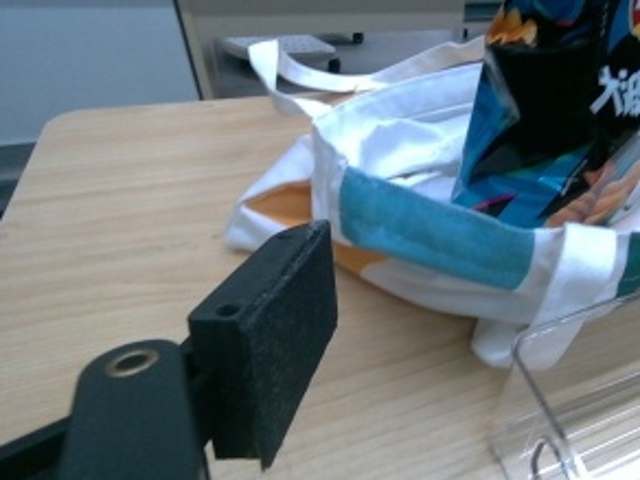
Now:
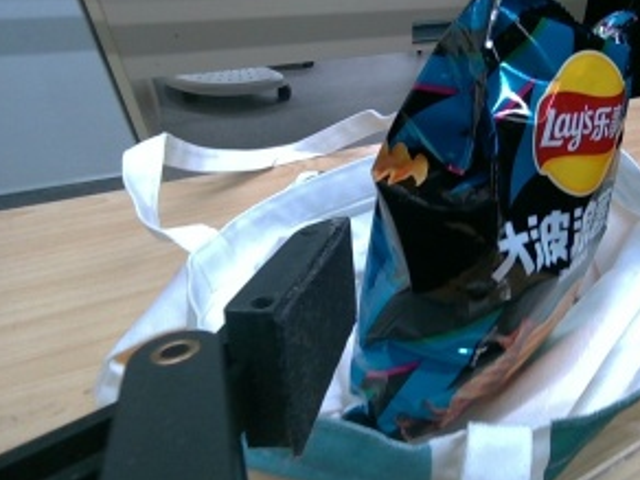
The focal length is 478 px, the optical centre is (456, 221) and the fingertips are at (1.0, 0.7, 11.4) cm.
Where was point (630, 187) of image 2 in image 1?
out of view
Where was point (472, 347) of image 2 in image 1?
[565, 176]
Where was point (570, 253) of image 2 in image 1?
out of view
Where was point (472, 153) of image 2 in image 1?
[583, 3]
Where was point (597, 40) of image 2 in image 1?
out of view
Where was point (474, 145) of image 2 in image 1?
out of view
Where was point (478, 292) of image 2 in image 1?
[577, 121]
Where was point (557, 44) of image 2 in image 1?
out of view
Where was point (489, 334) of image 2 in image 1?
[580, 166]
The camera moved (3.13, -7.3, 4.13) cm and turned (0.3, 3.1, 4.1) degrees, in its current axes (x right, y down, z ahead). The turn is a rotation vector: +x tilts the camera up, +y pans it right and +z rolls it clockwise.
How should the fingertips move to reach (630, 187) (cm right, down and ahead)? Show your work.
Same point in image 1: out of view, so can't triangulate
Depth by eye ≈ 32.3 cm
Right of the camera = (x - centre x) * depth / focal length = (630 - 456) * 32.3 / 478 = 11.8 cm
Down from the camera = (y - centre y) * depth / focal length = (187 - 221) * 32.3 / 478 = -2.3 cm
From the fingertips = (right, down, depth) - fingertips = (11.8, -2.3, 32.3) - (1.0, 0.7, 11.4) = (10.8, -3.0, 20.9) cm
If I closed now, would that point be between the fingertips? no
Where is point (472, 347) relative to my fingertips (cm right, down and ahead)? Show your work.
Same point in image 1: (565, 176)
Lens distortion: small
Corrected for the turn = (565, 176) rotated by (-0.3, -3.1, -4.1) degrees = (535, 172)
Disparity in y = 172 - 347 = -175 px
Pixels from centre = 172 - 221 = -49 px
Depth = (focal length * move down - pixels from centre * move ahead) / disparity = (478 * (-7.3) - (-49) * 4.13) / (-175) = (-3489.4 - (-202.37)) / (-175) = -3287.03 / (-175) = 18.8 cm
Right of the camera = (x - centre x) * depth / focal length = (472 - 456) * 18.8 / 478 = 0.6 cm
Down from the camera = (y - centre y) * depth / focal length = (347 - 221) * 18.8 / 478 = 5.0 cm
From the fingertips = (right, down, depth) - fingertips = (0.6, 5.0, 18.8) - (1.0, 0.7, 11.4) = (-0.4, 4.3, 7.4) cm
If I closed now, would that point be between the fingertips? no
